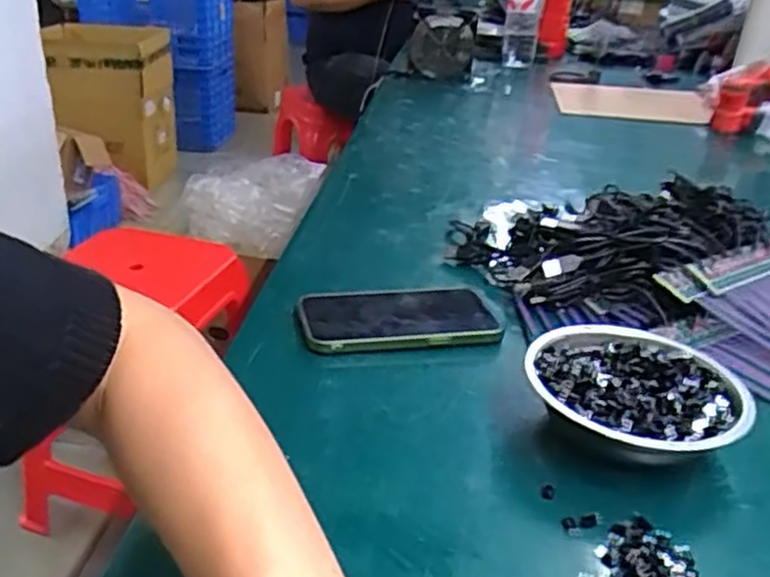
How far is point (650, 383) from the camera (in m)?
0.437
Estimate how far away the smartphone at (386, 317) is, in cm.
57.3
